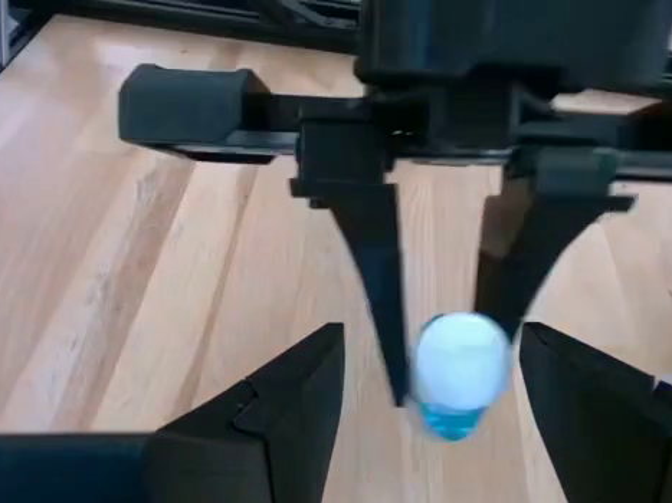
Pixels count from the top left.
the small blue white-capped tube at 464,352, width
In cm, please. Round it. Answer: Approx. 2 centimeters
